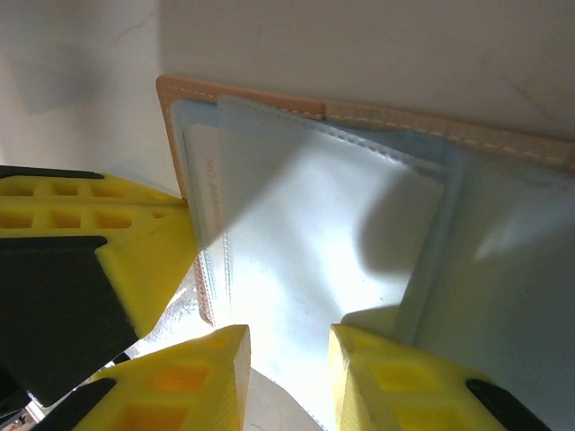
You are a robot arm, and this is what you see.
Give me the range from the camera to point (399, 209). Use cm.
6.9 cm.
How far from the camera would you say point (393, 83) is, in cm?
6.5 cm.
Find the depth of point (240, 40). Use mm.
82 mm.
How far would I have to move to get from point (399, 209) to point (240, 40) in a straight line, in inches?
2.1 in.
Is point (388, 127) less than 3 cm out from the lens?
No.
